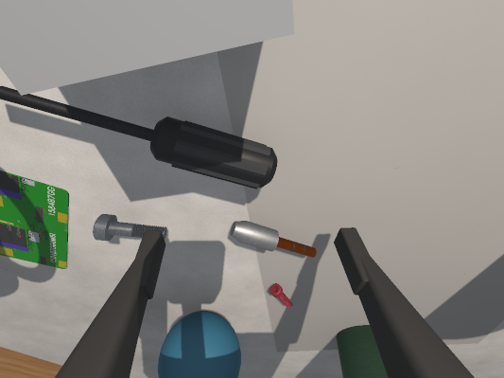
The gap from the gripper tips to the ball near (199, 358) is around 4 inches.
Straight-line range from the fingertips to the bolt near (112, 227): 3 inches.
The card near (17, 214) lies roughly 6 inches from the fingertips.
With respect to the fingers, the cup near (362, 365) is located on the right.
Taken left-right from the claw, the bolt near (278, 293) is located 1 inch to the right.
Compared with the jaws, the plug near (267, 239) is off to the right.
